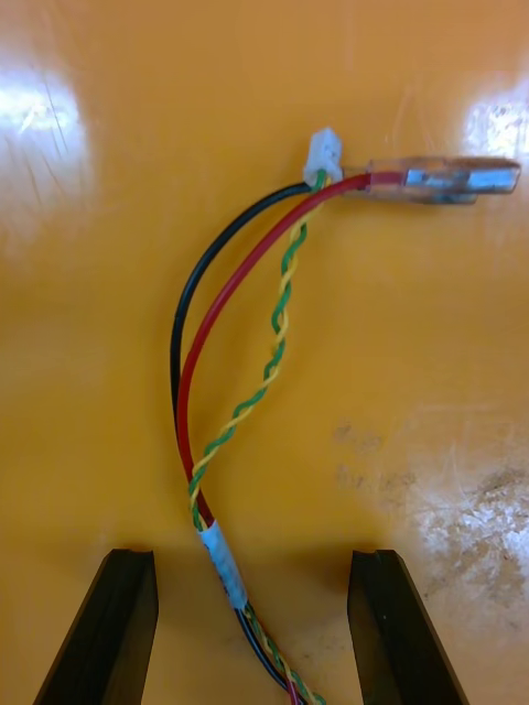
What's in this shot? A wiring harness with several coloured wires and connectors lies on a scuffed orange-yellow surface, with two dark gripper fingers at the bottom edge.
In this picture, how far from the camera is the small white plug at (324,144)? Maybe 7.3 cm.
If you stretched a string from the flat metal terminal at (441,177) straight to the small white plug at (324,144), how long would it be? 2.0 cm or so.
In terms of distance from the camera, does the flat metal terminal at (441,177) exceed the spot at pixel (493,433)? No.
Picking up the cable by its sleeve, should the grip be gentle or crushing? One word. Gentle
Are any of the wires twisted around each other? Yes, the green and yellow wires are twisted together.
